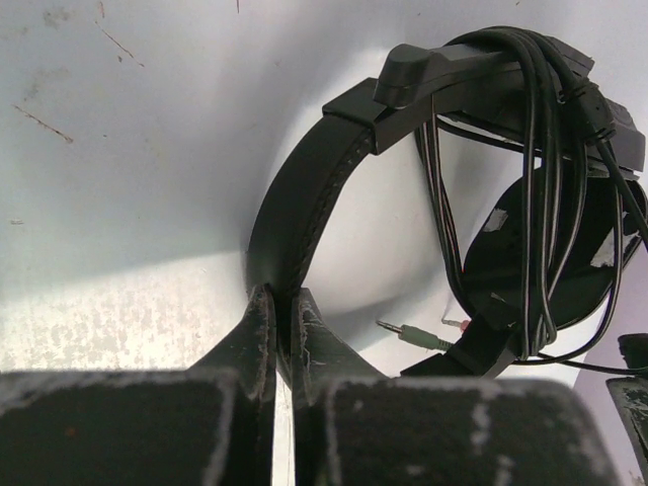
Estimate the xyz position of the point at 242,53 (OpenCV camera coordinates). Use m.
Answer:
(-0.026, -0.059, 0.134)

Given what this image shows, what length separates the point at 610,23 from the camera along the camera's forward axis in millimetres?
281

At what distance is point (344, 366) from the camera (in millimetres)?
83

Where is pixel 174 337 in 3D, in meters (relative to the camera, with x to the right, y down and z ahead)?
(-0.054, 0.034, 0.154)

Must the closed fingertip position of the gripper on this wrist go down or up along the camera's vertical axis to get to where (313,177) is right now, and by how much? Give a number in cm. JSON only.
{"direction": "up", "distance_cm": 3.7}

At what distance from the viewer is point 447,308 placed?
0.909ft

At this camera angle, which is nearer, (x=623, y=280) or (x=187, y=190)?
(x=187, y=190)

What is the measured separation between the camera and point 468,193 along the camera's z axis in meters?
0.245

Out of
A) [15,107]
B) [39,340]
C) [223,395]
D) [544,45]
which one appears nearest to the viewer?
[223,395]

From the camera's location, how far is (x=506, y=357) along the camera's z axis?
0.690ft

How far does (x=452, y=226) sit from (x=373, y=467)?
8.18 inches

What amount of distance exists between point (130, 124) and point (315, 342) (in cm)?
8.1

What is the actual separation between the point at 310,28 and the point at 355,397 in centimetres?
14.1

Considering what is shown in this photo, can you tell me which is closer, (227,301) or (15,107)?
(15,107)

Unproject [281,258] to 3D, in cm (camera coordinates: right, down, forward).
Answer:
(-1.3, 0.5, 12.9)

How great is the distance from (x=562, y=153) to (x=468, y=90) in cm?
4.3

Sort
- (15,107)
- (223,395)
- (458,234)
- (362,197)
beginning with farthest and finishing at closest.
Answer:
(458,234) > (362,197) > (15,107) > (223,395)

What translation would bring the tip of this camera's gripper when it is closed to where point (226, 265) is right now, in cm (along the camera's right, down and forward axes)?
(-2.3, -1.0, 0.9)

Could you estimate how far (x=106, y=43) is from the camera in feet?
0.357

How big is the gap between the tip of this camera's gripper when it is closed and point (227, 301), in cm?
2.8

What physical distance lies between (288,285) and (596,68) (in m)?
0.274

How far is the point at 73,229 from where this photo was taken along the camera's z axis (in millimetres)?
119

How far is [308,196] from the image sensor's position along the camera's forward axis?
128 millimetres

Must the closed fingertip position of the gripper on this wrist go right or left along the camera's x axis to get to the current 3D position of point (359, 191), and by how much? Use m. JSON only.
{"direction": "right", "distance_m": 0.028}

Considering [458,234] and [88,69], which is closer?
[88,69]

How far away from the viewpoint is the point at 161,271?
0.142 meters
